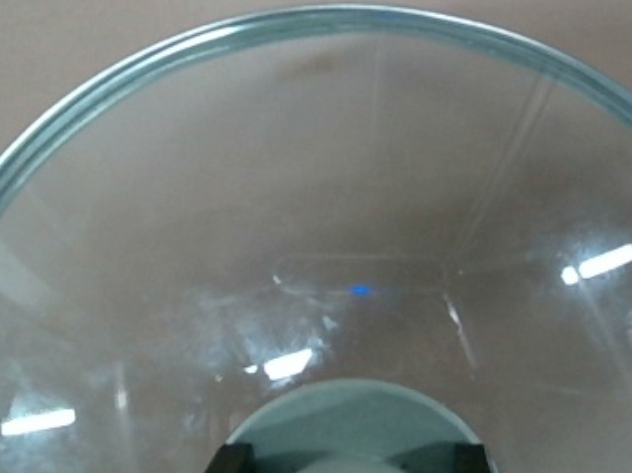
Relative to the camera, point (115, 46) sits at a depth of 0.33 metres.
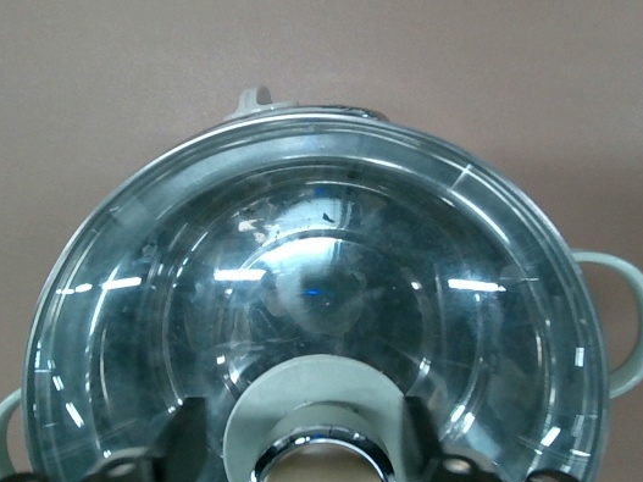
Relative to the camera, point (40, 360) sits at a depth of 0.19 metres.
